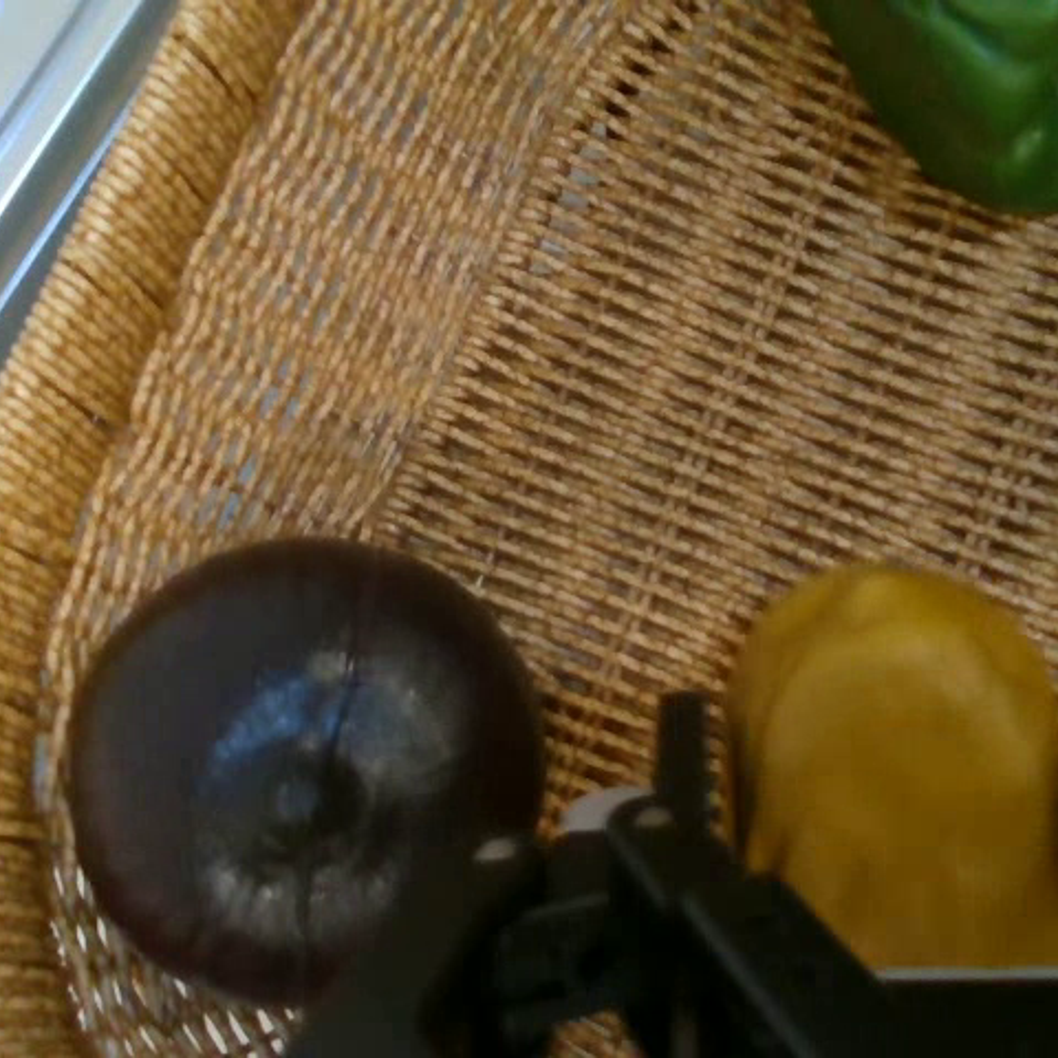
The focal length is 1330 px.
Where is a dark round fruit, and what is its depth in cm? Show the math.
Pixel: (298, 761)
Edges: (97, 902), (477, 605)
Size in the image = √((477 − 97)² + (902 − 605)²) = 482 px
Real size ≈ 7.6 cm
Distance from the camera = focal length × real size / size in the image = 1330 × 7.6 / 482 = 21.0 cm
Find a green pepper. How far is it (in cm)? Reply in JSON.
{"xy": [1017, 78], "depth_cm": 22.9}
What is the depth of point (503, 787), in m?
0.22
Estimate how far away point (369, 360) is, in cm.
27.3
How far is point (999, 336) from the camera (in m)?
0.26
